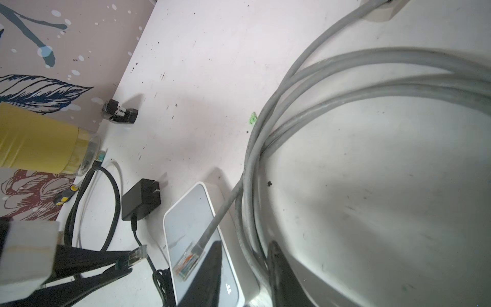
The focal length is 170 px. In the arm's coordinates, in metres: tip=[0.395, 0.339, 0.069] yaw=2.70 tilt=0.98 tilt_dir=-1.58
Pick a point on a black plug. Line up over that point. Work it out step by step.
Black plug: at (140, 201)
Where the gripper would land: (279, 241)
Error right in the image ≈ -0.172 m
Error up in the image ≈ 0.038 m
Image right, in the arm's axes = (cos(yaw), sin(yaw)) = (cos(2.70), sin(2.70)) = (-0.904, 0.427)
Image up, in the arm's axes = (-sin(yaw), cos(yaw)) = (-0.427, -0.904)
Move = error right × image right + error up × image up = -0.172 × (-0.904, 0.427) + 0.038 × (-0.427, -0.904) = (0.139, -0.108) m
Goal = tip + move = (0.395, 0.339) + (0.139, -0.108) = (0.534, 0.231) m
Distance to move = √(0.139² + (-0.108)²) = 0.176 m
Lined up before the move (within 0.02 m)? 0.176 ≥ 0.02, so no
